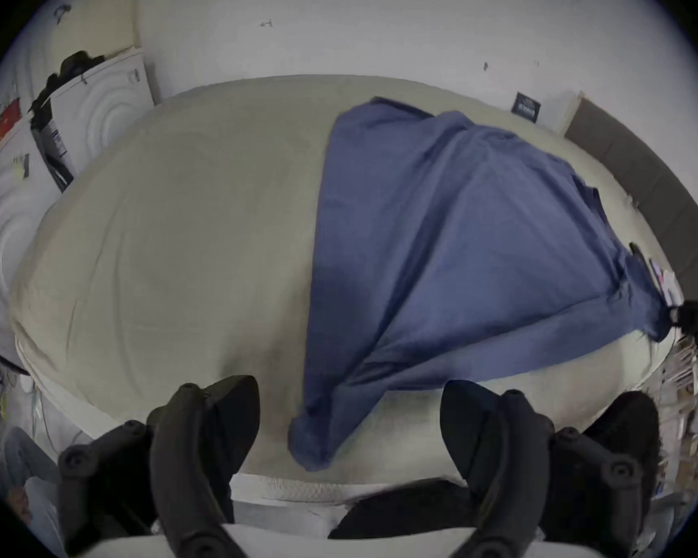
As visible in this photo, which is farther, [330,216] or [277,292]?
[330,216]

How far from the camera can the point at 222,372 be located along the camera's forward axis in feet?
0.46

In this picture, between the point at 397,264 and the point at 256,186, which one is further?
the point at 256,186

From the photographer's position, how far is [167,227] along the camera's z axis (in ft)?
0.65

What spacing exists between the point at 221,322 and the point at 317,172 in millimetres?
184

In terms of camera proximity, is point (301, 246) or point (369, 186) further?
point (369, 186)

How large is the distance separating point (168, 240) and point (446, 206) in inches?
11.54

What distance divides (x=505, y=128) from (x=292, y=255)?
0.71 meters

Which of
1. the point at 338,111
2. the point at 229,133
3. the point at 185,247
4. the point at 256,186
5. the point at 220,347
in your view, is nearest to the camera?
the point at 220,347

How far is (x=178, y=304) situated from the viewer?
159mm

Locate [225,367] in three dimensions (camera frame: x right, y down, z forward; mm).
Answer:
(-88, 63, 143)

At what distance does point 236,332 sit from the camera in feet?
0.51

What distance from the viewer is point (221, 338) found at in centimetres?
15.2

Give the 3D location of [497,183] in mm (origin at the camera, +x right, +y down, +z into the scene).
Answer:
(206, -134, 263)

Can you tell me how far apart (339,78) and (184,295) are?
866 millimetres

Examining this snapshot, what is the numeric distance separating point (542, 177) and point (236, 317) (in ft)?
1.70

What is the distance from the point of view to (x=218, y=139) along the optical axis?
29.5cm

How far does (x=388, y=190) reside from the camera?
235 millimetres

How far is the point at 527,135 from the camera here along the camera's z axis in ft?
1.62

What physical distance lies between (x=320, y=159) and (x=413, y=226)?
141 millimetres

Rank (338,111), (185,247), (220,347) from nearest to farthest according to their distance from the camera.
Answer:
(220,347), (185,247), (338,111)

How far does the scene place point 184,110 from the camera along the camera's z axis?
43.4 cm

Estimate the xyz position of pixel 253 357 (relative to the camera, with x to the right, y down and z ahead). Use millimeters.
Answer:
(-68, 55, 149)
